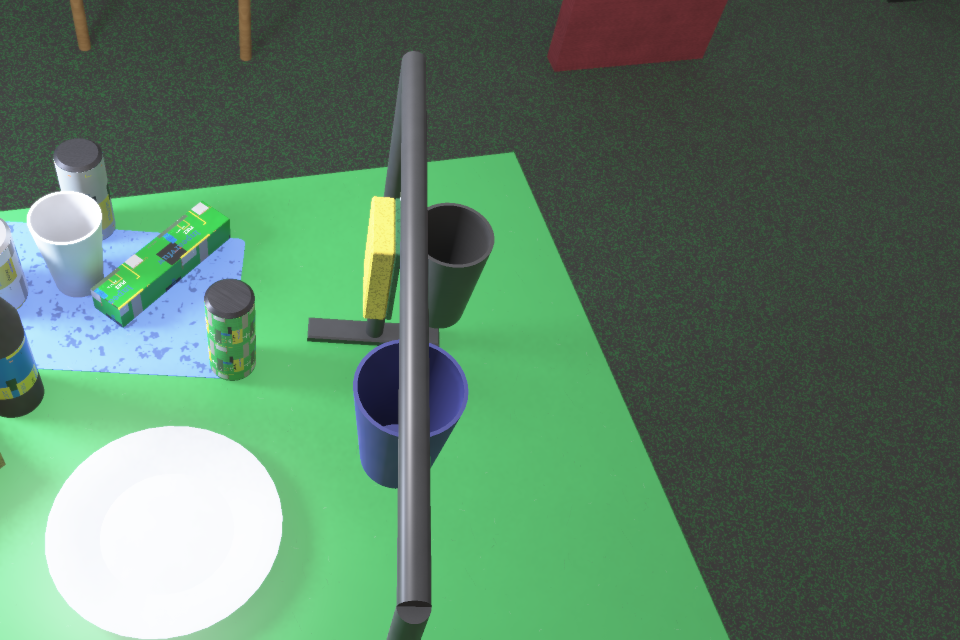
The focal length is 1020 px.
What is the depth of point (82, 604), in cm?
99.2
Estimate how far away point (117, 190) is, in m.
2.231
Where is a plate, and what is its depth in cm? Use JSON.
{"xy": [163, 532], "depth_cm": 106.1}
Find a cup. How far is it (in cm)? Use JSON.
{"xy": [384, 407], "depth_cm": 79.1}
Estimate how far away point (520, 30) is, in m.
2.778
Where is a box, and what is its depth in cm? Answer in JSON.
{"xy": [161, 264], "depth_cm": 121.0}
